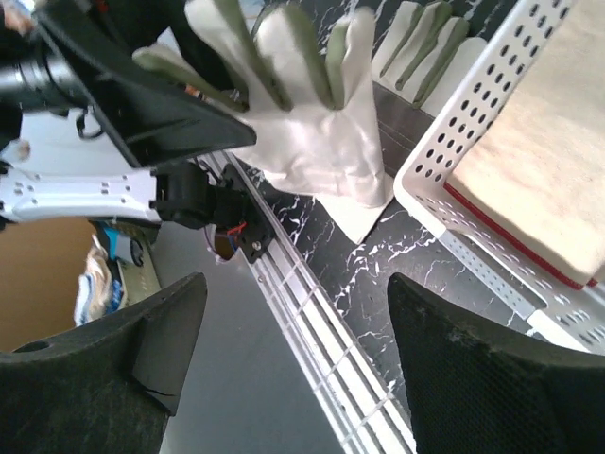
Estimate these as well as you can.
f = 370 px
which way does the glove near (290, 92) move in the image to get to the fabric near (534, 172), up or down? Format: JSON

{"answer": "down"}

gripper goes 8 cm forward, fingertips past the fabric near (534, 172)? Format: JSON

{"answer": false}

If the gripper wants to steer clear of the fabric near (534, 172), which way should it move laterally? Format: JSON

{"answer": "left"}

